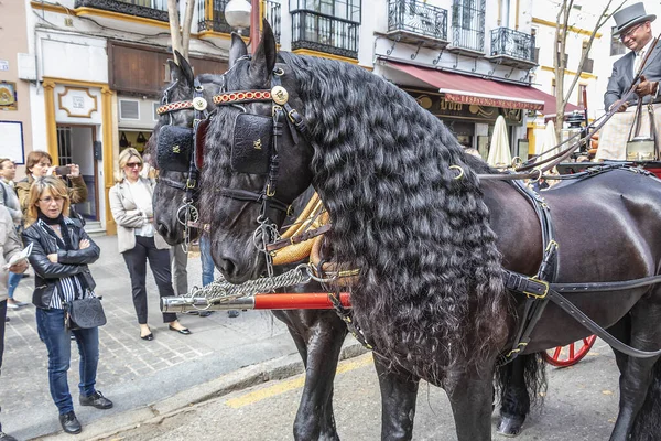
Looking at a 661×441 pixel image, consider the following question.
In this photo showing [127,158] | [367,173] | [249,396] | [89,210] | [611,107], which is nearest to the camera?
[367,173]

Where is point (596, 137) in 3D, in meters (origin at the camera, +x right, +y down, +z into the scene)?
(2.65, -0.83, 5.01)

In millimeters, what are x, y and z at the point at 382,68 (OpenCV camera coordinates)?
(1734, -5020, 16703)

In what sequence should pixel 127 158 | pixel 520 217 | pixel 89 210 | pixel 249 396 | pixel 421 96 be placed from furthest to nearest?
pixel 421 96, pixel 89 210, pixel 127 158, pixel 249 396, pixel 520 217

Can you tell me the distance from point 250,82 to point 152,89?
1167 cm

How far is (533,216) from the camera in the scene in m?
2.23

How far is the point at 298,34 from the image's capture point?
14.7 metres

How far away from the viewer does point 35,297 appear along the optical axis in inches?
150

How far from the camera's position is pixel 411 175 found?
5.92 ft

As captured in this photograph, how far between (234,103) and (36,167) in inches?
214

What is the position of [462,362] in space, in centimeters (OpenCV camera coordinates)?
(52, 56, 198)

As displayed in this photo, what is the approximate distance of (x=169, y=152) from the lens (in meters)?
3.00

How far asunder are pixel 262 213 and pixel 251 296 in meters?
1.01

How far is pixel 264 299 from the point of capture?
254 cm

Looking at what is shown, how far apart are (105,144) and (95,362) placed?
905cm

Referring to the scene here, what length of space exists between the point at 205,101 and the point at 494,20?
20038 millimetres

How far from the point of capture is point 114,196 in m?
5.71

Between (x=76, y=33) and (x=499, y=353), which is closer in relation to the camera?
(x=499, y=353)

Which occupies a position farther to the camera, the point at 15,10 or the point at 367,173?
the point at 15,10

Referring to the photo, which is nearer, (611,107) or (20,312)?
(611,107)

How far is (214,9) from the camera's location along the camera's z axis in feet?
42.4

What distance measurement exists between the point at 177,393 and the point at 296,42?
12.1 metres

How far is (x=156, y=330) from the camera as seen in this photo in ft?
19.3
